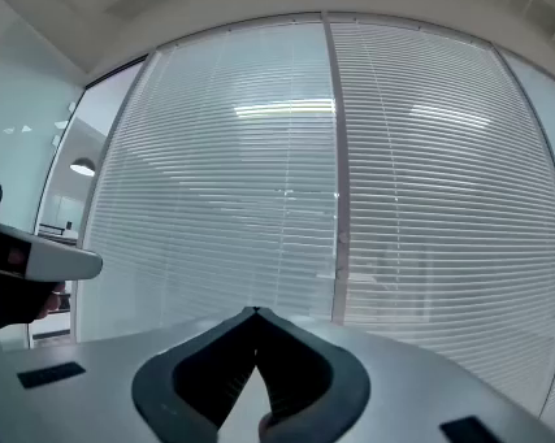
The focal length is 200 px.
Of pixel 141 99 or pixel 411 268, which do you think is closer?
pixel 411 268

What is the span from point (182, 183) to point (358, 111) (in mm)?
655

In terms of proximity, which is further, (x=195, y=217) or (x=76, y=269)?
(x=195, y=217)

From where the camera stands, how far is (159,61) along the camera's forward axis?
2.899ft

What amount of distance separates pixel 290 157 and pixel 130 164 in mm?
699

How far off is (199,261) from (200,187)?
245 millimetres

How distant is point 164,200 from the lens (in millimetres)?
629

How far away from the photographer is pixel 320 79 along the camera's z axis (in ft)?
2.104

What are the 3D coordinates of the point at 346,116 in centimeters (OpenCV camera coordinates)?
(23.4, -34.2, 58.8)

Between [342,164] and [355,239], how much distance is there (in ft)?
0.718

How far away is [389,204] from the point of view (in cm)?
50.9

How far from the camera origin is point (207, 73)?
757 mm

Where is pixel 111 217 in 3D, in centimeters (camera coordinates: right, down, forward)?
(-69.7, -0.8, 65.7)

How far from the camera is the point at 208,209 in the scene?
59.5cm

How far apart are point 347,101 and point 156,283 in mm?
895

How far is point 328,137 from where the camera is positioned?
1.922ft

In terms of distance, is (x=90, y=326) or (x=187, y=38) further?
(x=187, y=38)

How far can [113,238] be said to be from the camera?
2.078ft

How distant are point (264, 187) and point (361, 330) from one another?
47.2 centimetres

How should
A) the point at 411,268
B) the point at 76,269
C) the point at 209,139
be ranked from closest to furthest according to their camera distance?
the point at 76,269 → the point at 411,268 → the point at 209,139

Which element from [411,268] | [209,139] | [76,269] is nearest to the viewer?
[76,269]

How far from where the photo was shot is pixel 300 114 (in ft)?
2.026

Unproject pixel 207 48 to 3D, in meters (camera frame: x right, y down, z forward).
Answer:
(-0.367, -0.965, 0.818)
